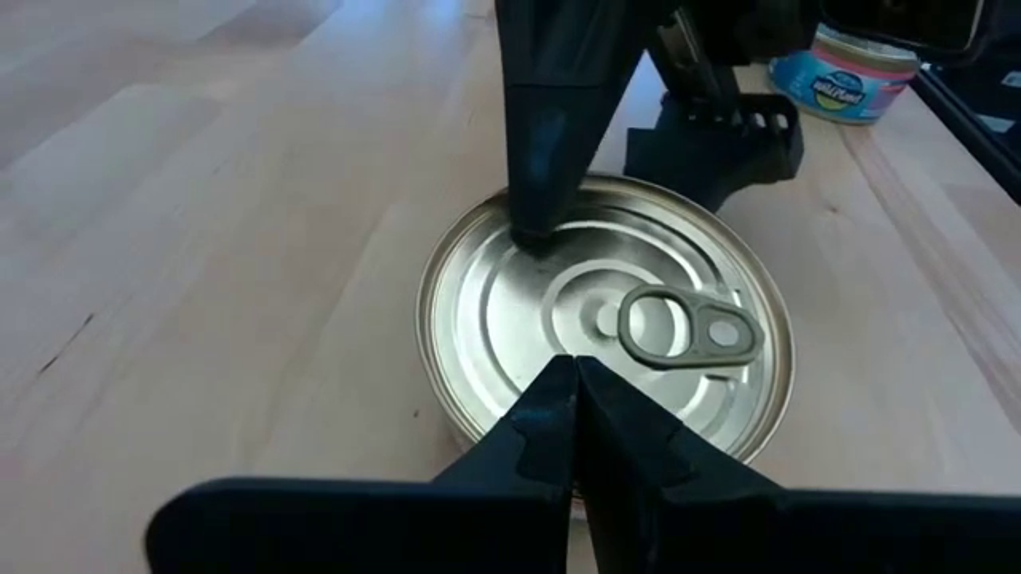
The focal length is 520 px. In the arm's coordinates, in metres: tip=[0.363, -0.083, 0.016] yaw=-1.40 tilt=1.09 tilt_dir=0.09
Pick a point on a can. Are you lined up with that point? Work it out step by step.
Can: pixel (519, 308)
Spot straight below the gripper: (538, 444)
Error right in the picture ~ -0.010 m
Error up in the picture ~ 0.020 m
Picture right, in the arm's axes = (cos(yaw), sin(yaw)) = (cos(-1.40), sin(-1.40)) = (0.170, -0.985)
Picture up, in the arm's axes = (-sin(yaw), cos(yaw)) = (0.985, 0.170)
Move = error right * picture right + error up * picture up = -0.010 * (0.170, -0.985) + 0.020 * (0.985, 0.170) = (0.018, 0.013) m
Goal = tip + move = (0.363, -0.083) + (0.018, 0.013) = (0.381, -0.070) m
Distance to move = sqrt(0.018**2 + 0.013**2) = 0.022 m
Lined up (within 0.02 m)? 0.022 >= 0.02, so no
